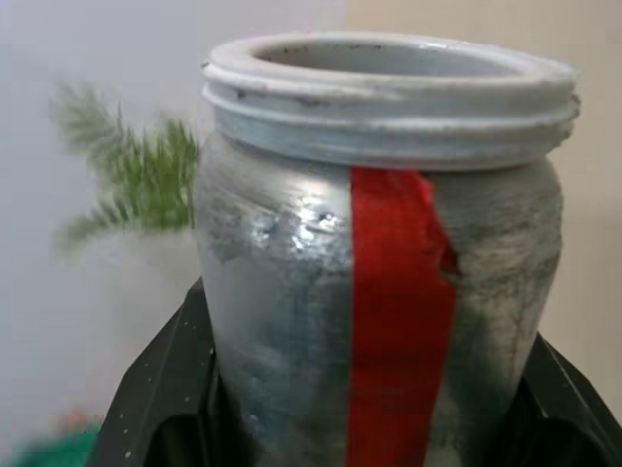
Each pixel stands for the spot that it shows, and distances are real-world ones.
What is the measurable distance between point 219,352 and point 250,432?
0.012 metres

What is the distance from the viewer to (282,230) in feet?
0.176

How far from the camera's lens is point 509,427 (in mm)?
62

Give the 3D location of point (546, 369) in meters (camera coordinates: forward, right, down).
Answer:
(0.065, 0.034, 0.019)

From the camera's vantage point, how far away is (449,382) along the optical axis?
55 mm

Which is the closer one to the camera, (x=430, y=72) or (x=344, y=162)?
(x=344, y=162)

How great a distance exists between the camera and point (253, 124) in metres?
0.054

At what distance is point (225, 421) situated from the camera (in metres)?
0.064

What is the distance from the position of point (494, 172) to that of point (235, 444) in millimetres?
51

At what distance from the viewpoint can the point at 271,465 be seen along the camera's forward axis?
6.1 cm

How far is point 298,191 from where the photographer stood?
54mm

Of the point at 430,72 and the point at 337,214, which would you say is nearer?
the point at 337,214

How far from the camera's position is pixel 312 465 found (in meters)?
0.059

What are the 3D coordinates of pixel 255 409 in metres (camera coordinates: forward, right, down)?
(0.059, -0.007, 0.023)

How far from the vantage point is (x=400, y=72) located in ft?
0.246

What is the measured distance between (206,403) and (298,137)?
36mm

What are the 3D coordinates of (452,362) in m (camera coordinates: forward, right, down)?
(0.055, 0.017, 0.016)

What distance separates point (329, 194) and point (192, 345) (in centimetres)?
3.1

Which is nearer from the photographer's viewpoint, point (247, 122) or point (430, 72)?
point (247, 122)
